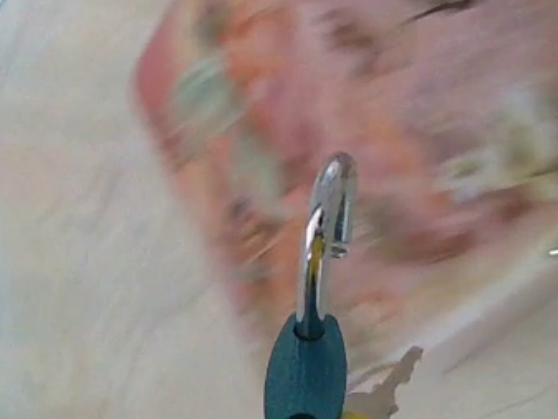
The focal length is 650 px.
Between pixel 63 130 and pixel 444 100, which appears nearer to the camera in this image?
pixel 444 100

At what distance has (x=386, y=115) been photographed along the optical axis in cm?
19.9

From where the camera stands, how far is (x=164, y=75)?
0.285 metres

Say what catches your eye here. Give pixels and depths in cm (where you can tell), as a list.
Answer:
- key (380, 401)
- pink pictured tin box (477, 35): 17.7 cm

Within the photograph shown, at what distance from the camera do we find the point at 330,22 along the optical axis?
21.5cm

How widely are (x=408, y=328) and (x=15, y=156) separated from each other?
51.3 cm

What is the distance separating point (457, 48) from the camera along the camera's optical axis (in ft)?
0.595

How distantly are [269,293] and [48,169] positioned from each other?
38.4 centimetres

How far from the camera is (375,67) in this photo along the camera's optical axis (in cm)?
20.2

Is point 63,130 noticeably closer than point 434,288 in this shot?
No

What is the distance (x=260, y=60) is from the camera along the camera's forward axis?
0.240 m

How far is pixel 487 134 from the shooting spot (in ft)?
0.573

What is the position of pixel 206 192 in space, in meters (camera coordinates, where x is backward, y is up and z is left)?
(-0.262, 0.007, 0.029)

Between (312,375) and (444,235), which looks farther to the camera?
(444,235)

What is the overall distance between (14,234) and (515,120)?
0.544m

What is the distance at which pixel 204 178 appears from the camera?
0.263 meters

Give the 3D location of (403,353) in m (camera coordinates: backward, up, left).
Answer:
(-0.195, -0.043, -0.037)

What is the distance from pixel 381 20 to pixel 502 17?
0.040 m
